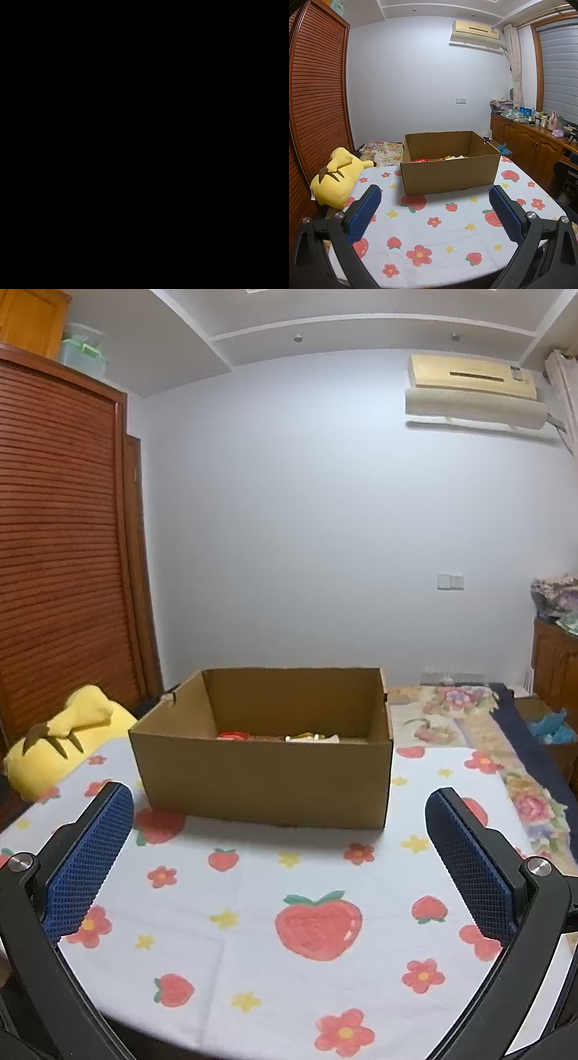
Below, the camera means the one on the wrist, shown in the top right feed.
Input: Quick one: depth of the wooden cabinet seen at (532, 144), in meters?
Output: about 1.315 meters
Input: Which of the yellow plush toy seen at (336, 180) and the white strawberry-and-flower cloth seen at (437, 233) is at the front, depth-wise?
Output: the white strawberry-and-flower cloth
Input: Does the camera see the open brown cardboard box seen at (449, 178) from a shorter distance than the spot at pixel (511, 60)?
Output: yes
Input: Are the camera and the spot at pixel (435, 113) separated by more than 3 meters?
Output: no
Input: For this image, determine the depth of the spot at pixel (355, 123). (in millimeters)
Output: about 2078 millimeters
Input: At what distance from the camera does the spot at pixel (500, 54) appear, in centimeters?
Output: about 188.1 centimeters
